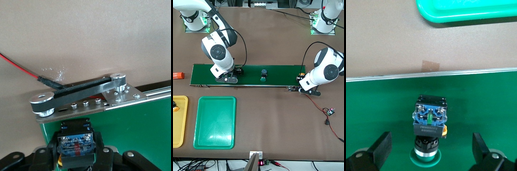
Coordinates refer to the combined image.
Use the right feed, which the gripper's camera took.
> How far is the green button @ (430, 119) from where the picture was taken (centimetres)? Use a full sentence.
The estimated depth of the green button @ (430, 119) from the camera is 12.9 cm.
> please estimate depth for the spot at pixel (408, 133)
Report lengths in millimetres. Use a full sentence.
The spot at pixel (408, 133) is at a depth of 183 mm.
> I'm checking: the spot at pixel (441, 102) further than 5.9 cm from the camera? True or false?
true
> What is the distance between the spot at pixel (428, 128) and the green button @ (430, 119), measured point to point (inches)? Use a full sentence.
Taking depth into account, the spot at pixel (428, 128) and the green button @ (430, 119) are 0.4 in apart.
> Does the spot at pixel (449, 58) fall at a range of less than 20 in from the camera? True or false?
true
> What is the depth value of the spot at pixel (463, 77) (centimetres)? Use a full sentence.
The estimated depth of the spot at pixel (463, 77) from the camera is 15.9 cm.
